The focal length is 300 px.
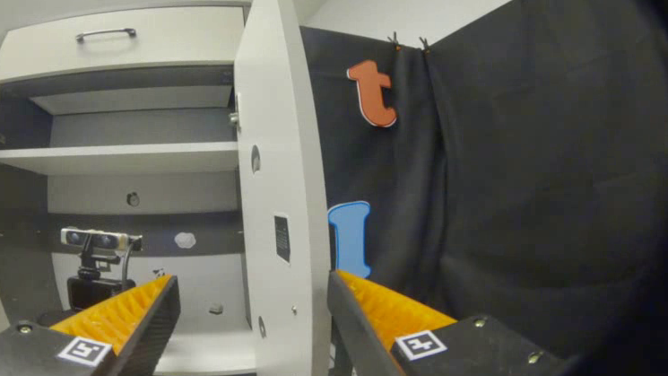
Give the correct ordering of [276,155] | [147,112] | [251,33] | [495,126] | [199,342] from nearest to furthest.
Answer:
[276,155], [251,33], [199,342], [147,112], [495,126]

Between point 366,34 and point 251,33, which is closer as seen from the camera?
point 251,33

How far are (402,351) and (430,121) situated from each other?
1051mm

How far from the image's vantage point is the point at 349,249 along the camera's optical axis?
2.789 feet

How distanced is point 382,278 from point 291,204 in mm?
793

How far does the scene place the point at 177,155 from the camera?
40.4cm

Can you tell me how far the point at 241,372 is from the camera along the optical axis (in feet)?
1.22

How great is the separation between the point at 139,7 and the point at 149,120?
31.2 centimetres

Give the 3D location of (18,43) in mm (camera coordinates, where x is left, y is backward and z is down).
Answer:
(563, -214, -301)

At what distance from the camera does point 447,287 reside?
38.83 inches

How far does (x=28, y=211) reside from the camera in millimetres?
346

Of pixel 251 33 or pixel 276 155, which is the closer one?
pixel 276 155

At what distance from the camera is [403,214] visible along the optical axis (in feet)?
3.05

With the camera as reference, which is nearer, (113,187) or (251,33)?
(251,33)

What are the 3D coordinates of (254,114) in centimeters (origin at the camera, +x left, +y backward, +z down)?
(8.6, -29.7, -9.2)

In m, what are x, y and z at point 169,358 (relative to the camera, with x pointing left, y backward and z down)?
(0.266, -0.388, 0.379)

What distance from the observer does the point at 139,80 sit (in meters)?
0.38

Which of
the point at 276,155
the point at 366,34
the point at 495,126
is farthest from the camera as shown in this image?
the point at 366,34

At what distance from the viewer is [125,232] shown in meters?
0.54

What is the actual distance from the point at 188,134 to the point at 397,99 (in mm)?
722

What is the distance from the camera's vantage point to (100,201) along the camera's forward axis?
0.51 meters

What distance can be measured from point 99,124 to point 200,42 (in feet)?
1.22

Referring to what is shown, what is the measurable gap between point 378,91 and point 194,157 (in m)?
0.72
